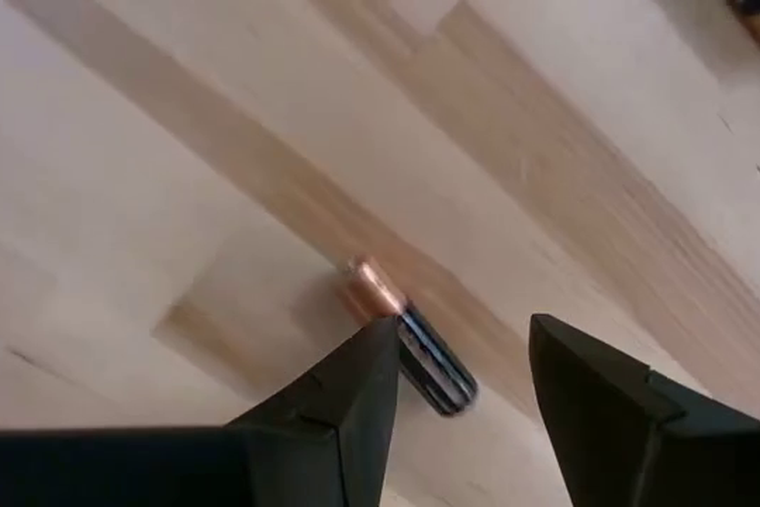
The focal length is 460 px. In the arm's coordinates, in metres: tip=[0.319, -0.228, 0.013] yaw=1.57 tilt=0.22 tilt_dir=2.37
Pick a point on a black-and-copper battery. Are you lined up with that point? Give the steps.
Black-and-copper battery: at (434, 368)
Where the gripper would land: (456, 308)
Gap right in the picture: about -0.008 m
Gap up in the picture: about -0.012 m
Picture right, in the arm's axes = (cos(yaw), sin(yaw)) = (cos(1.57), sin(1.57)) = (0.001, 1.000)
Picture up, in the arm's axes = (-sin(yaw), cos(yaw)) = (-1.000, 0.001)
Move = gap right * picture right + gap up * picture up = -0.008 * (0.001, 1.000) + (-0.012) * (-1.000, 0.001) = (0.012, -0.008) m
Goal = tip + move = (0.319, -0.228) + (0.012, -0.008) = (0.331, -0.236) m
Distance to move = sqrt(0.012^2 + (-0.008)^2) = 0.014 m
Lined up (within 0.02 m)? 0.014 < 0.02, so yes
